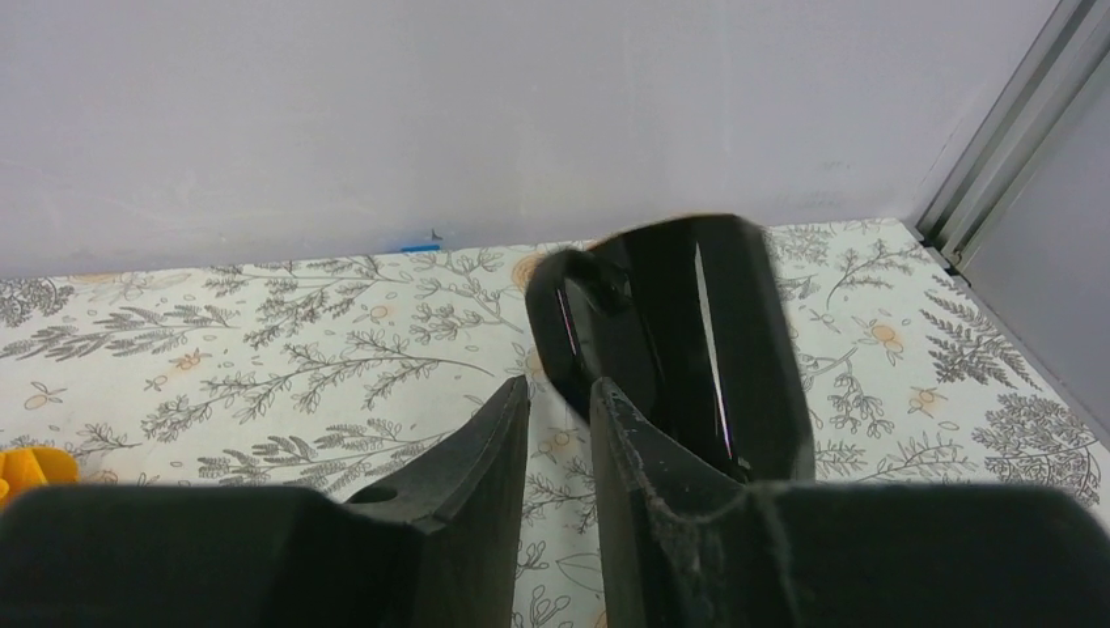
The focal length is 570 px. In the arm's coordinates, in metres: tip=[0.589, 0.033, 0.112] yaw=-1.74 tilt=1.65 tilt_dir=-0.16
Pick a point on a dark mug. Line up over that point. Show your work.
Dark mug: at (657, 317)
Where the gripper would land: (548, 553)
Error right in the picture ≈ 0.025 m
Error up in the picture ≈ 0.010 m
Picture right, in the arm's axes = (cos(yaw), sin(yaw)) = (cos(-1.74), sin(-1.74)) = (-0.168, -0.986)
Picture up, in the arm's axes = (-sin(yaw), cos(yaw)) = (0.986, -0.168)
Move = error right * picture right + error up * picture up = 0.025 * (-0.168, -0.986) + 0.010 * (0.986, -0.168) = (0.006, -0.026) m
Goal = tip + move = (0.589, 0.033) + (0.006, -0.026) = (0.595, 0.007) m
Distance to move = sqrt(0.006^2 + (-0.026)^2) = 0.027 m
Lined up before moving (within 0.02 m)? 0.027 >= 0.02, so no
